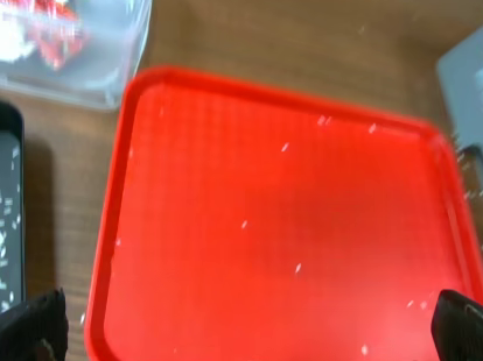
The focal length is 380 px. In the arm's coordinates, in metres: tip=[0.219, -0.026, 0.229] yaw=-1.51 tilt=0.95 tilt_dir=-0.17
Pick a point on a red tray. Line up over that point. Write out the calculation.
Red tray: at (287, 234)
Spot straight below the gripper: (154, 343)
Error right in the image: about 0.116 m
Error up in the image: about 0.103 m
Image right, in the arm's axes = (cos(yaw), sin(yaw)) = (cos(-1.51), sin(-1.51)) = (0.061, -0.998)
Image up, in the arm's axes = (-sin(yaw), cos(yaw)) = (0.998, 0.061)
Move = error right * image right + error up * image up = 0.116 * (0.061, -0.998) + 0.103 * (0.998, 0.061) = (0.110, -0.109) m
Goal = tip + move = (0.219, -0.026) + (0.110, -0.109) = (0.329, -0.135) m
Length of the move = sqrt(0.110^2 + (-0.109)^2) = 0.155 m
Lined up to begin with (within 0.02 m)? 0.155 >= 0.02, so no
